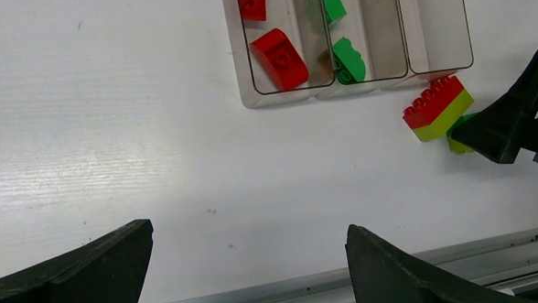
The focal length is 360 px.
Query: If you compare how far the yellow-green lego at <431, 132> and the red lego at <274, 51> are from the gripper's fingertips, which one is closer?
Result: The red lego
Query: Which way — right or left — should the gripper move to back off from the green lego at <349, 65>?
Result: Left
Query: If the robot picked up the green lego at <349, 65>, which way would it have to carry it in the image to reach the yellow-green lego at <431, 132>, down or up?
Result: Down
